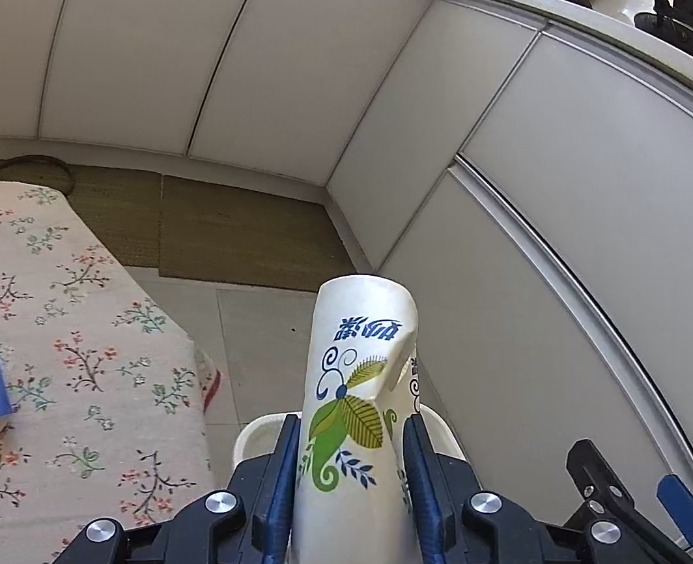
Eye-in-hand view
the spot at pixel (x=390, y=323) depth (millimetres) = 108
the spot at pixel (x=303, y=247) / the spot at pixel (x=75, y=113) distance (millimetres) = 673
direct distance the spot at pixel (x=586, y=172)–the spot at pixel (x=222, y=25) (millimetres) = 767
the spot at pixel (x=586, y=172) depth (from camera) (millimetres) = 483
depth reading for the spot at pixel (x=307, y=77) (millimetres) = 885
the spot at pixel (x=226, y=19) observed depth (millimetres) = 717
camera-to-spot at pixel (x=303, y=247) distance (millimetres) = 1000
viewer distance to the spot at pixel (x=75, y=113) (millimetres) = 721
